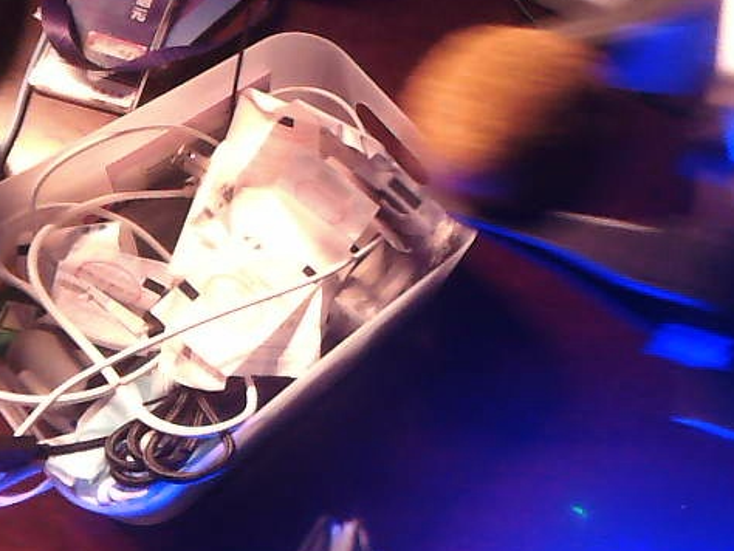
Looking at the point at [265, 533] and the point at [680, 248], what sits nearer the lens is the point at [680, 248].
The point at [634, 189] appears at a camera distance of 0.20 metres.
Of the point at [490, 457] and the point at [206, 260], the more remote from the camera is the point at [490, 457].
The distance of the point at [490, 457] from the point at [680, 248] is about 0.22 metres.
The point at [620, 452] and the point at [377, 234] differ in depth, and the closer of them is the point at [377, 234].
